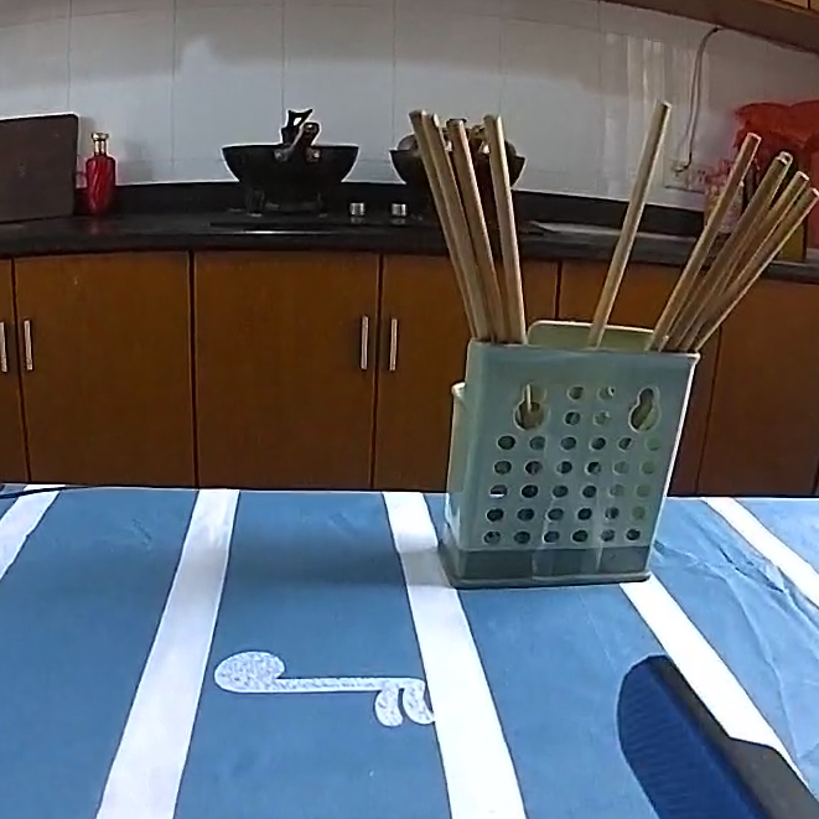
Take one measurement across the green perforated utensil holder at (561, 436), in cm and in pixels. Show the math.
Physical size ~ 16.0 cm
Edge pixels: (559, 582), (578, 323)
Apparent size = sqrt((578 - 559)**2 + (582 - 323)**2) = 260 px
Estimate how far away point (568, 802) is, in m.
0.271
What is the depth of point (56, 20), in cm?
185.1
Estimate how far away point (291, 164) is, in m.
1.614
